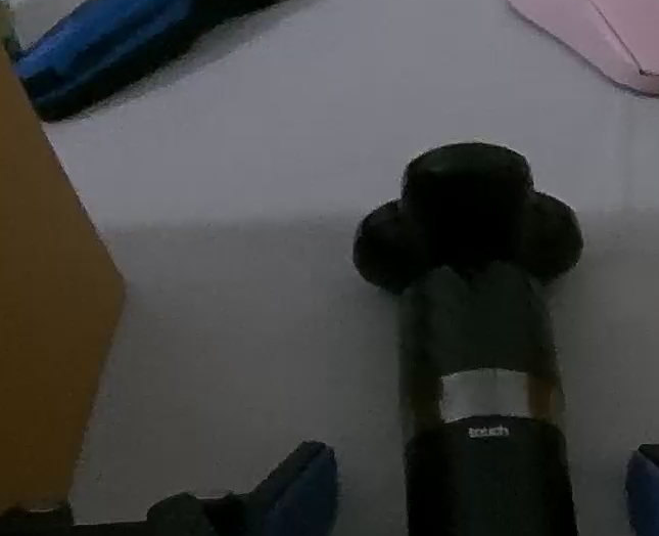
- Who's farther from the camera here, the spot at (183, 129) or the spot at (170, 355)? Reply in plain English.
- The spot at (183, 129) is further.
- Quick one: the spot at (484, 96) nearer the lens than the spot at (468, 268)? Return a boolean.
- false
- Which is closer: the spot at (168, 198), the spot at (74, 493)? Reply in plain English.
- Pretty sure it's the spot at (74, 493).
